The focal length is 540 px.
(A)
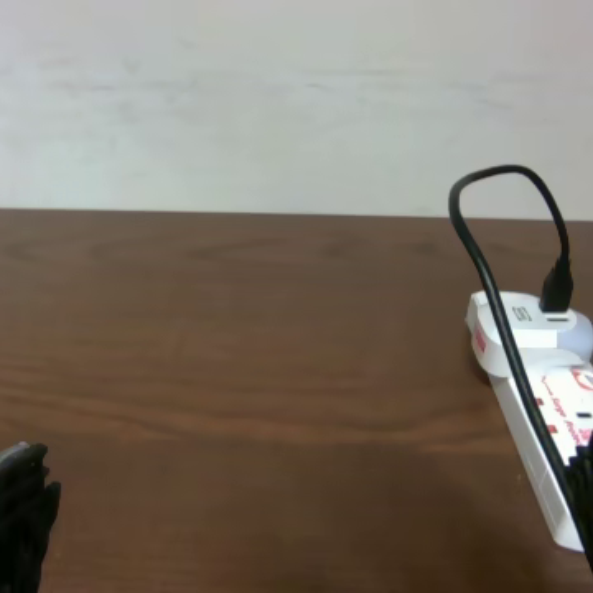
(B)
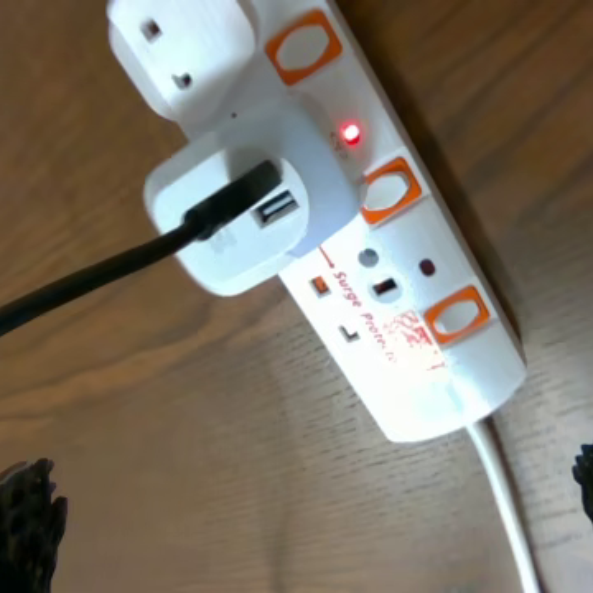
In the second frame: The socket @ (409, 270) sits 11.4 cm from the gripper's fingertips.
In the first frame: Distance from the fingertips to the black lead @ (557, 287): 28.5 cm.
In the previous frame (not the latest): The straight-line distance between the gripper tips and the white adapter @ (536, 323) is 27.5 cm.
